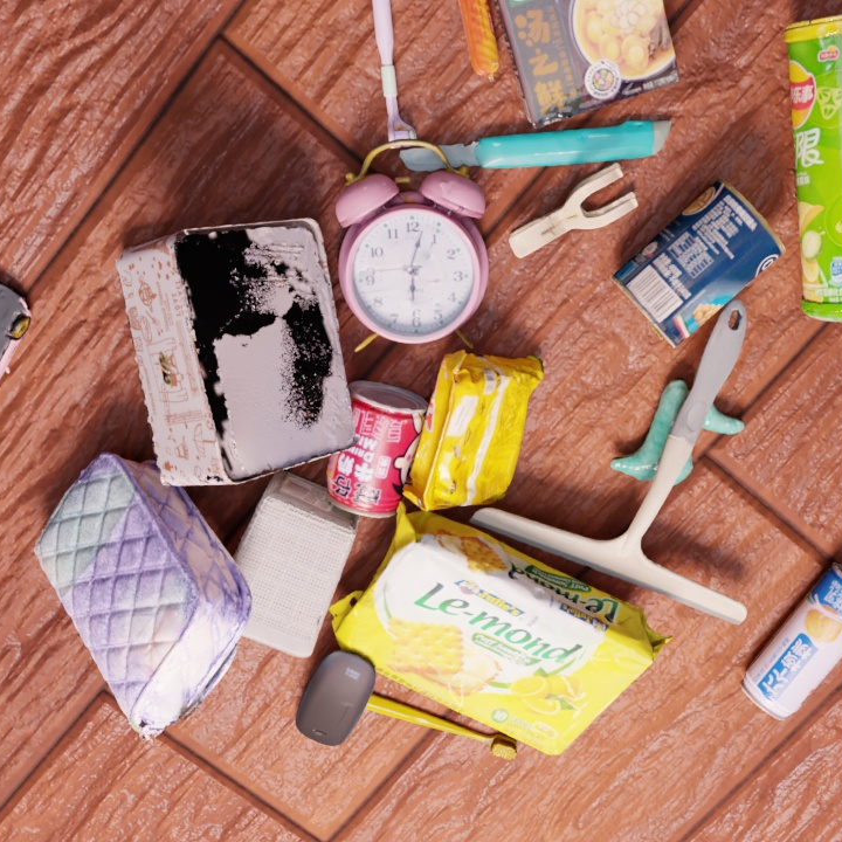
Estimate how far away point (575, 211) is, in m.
0.787
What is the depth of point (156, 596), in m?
0.784
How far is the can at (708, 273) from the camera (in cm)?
81.2
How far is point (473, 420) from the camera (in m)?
0.816
